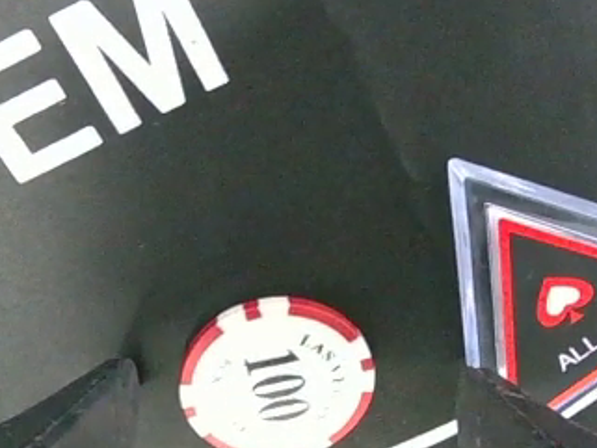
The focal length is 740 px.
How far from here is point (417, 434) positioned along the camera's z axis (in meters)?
0.164

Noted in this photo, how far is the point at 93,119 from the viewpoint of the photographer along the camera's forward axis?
12.7 centimetres

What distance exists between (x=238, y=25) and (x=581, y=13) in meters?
0.059

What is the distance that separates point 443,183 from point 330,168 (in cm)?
2.2

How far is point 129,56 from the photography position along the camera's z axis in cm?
12.4

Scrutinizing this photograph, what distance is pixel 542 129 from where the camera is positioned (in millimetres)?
136

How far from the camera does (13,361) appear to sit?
145 millimetres

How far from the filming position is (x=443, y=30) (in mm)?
127

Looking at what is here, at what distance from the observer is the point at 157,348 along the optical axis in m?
0.148

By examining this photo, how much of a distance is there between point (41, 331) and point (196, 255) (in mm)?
35

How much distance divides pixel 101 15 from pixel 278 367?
0.237ft

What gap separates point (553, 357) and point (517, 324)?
12 mm

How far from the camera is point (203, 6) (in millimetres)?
121

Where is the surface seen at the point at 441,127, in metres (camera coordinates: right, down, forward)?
(0.026, -0.017, 0.134)

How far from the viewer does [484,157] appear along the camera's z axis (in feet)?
0.449

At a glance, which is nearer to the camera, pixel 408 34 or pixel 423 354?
pixel 408 34

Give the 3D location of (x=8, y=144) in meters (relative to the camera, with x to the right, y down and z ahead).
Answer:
(-0.050, -0.014, 0.128)

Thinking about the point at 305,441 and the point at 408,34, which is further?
the point at 305,441

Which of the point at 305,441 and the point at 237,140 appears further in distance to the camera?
the point at 305,441

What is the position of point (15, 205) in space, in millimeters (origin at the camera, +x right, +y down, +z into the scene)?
(-50, -3, 132)

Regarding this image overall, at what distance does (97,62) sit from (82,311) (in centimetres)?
4.8
